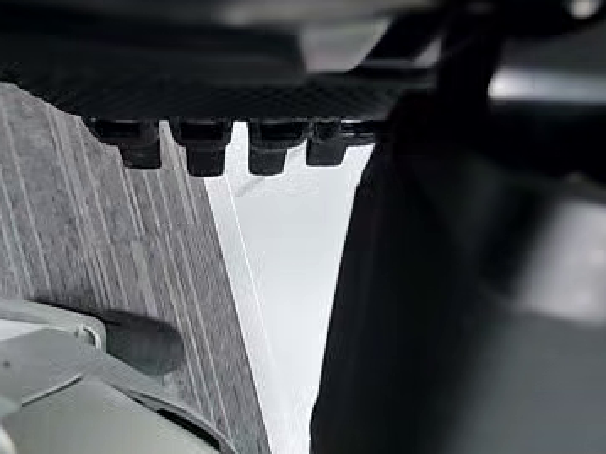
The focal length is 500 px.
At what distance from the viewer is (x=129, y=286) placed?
584 millimetres

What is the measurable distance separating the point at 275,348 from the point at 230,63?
1.683 ft

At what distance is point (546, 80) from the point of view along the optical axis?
0.04 m

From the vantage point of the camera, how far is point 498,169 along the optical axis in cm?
4.1

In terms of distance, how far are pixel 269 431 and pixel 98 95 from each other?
2.088ft

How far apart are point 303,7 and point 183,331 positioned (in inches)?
23.66

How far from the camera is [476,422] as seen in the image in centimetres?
4.6

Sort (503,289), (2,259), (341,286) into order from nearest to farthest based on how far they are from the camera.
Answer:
(503,289) → (341,286) → (2,259)

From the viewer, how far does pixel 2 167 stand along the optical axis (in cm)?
53.9

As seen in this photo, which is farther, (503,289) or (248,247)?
(248,247)

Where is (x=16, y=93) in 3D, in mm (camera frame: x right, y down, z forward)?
(-338, -159, 562)

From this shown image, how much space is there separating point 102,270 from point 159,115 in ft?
1.78

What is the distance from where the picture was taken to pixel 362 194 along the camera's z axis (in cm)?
5.7

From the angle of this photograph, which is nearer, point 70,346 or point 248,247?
point 70,346

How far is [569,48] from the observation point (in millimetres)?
45

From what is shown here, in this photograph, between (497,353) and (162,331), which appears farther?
(162,331)

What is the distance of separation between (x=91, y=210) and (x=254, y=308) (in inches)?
8.93

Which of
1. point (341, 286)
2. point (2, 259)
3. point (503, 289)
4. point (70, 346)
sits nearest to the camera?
point (503, 289)

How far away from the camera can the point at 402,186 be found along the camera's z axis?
49mm

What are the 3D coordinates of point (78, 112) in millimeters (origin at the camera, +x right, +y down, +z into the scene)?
(-36, -18, 77)

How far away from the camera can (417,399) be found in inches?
1.96

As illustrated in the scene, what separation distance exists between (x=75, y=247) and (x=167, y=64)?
1.868ft

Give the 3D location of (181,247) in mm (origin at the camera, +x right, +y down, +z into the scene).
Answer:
(-153, 26, 618)
